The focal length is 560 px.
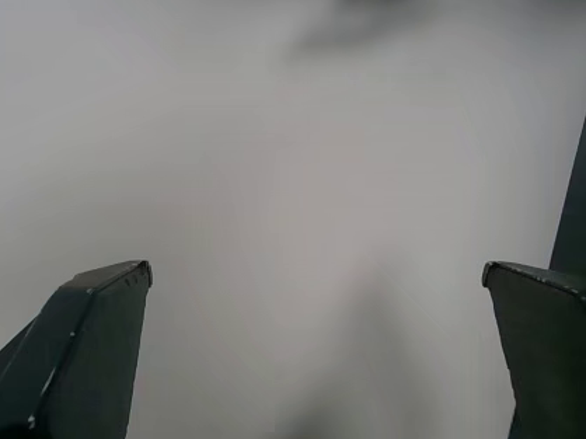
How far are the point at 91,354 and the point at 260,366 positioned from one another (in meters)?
0.07

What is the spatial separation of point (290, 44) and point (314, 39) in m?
0.01

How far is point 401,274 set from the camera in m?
0.15

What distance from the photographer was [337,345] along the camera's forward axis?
0.14m

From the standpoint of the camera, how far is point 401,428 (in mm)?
128

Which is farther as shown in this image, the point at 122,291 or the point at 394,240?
the point at 394,240

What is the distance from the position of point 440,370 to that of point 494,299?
0.132 feet

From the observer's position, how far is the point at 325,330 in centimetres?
14.0

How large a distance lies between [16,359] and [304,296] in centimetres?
8.8

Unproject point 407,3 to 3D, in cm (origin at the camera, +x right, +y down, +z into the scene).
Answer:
(4.8, -9.0, 23.4)

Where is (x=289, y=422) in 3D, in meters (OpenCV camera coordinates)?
(-0.001, 0.047, 0.125)

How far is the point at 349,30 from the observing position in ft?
0.72

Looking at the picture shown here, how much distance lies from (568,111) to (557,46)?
39 mm

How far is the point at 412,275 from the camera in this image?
15.3 centimetres

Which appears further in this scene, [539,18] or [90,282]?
[539,18]

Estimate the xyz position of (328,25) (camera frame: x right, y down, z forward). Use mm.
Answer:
(14, -76, 219)

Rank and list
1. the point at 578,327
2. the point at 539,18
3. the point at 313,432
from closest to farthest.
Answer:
the point at 578,327 → the point at 313,432 → the point at 539,18

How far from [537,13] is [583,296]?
0.674 ft

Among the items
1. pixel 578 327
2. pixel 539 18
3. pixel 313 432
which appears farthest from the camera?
pixel 539 18

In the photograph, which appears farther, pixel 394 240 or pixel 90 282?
pixel 394 240

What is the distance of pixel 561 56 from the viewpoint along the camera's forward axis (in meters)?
0.23

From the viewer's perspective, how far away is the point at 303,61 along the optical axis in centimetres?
20.4

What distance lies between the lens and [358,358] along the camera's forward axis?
137mm
